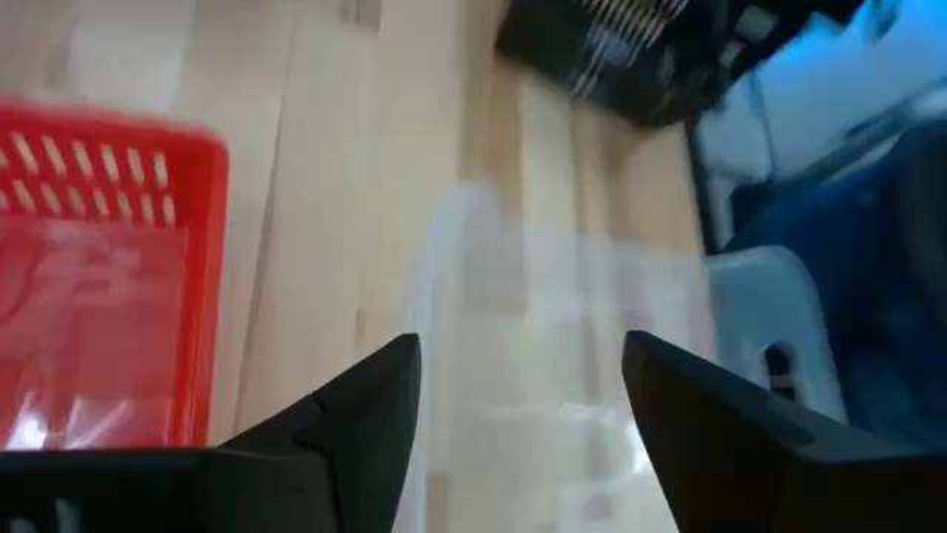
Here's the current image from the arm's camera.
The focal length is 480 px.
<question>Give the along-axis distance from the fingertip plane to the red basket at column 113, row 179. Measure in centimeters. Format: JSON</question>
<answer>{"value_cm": 6.8}</answer>
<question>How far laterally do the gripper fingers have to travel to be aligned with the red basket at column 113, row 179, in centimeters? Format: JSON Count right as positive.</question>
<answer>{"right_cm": -13.6}</answer>
